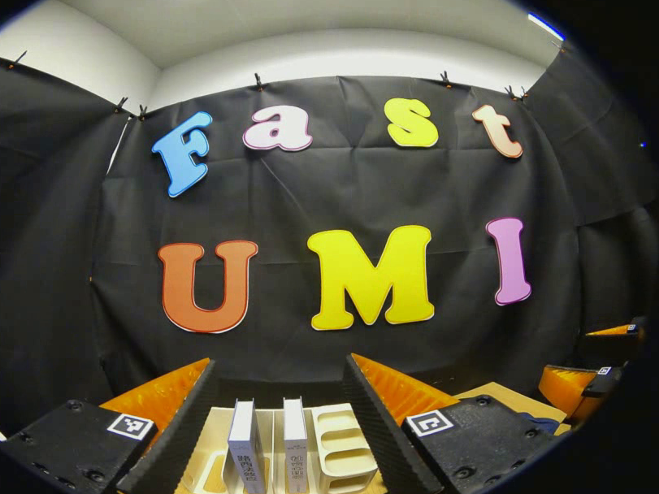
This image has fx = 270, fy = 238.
What depth would a depth sensor at the camera report for the point at column 425, row 169? No need to be exact. Tell me briefly. Estimated at 74 cm.
depth from camera for the point at column 98, row 197
No need to be exact. Tell me briefly. It's 54 cm away.
checking depth order, the point at column 247, row 256 or the point at column 422, row 184 nearer the camera? Tell me briefly. That would be the point at column 247, row 256.
Give me the depth of the point at column 353, row 249. No need to be exact. Tell me briefly. It's about 67 cm away.
Let me check the distance from the point at column 90, row 137 to the point at column 425, row 169. No need to be exact. Tell me briefly. roughly 110 cm
What's the depth to the point at column 340, row 110? No need to be exact. Tell me briefly. Somewhere near 78 cm.
Looking at this photo, what's the depth of the point at column 90, row 137? No need to be exact. Tell me briefly. 49 cm or so.
How far are the point at column 353, row 249 and the point at column 247, row 256 from each other? No need to be exact. Tell me briefly. About 28 cm.
